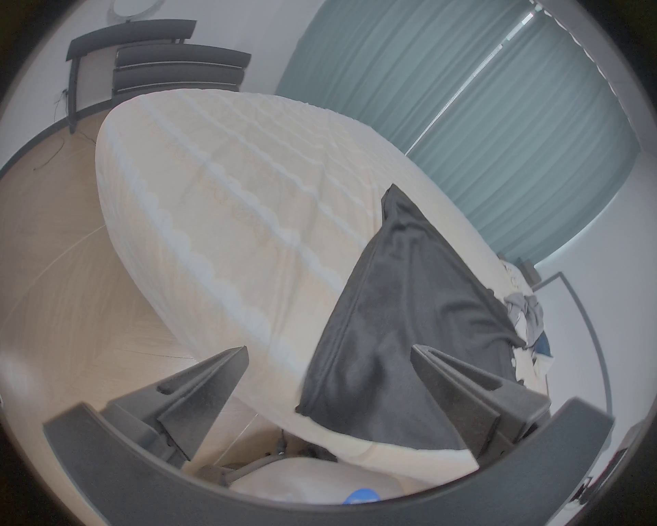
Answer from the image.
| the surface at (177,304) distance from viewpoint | 11.5 cm |
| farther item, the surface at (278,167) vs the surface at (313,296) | the surface at (278,167) |
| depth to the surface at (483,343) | 24.2 cm |
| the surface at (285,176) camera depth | 21.0 cm |
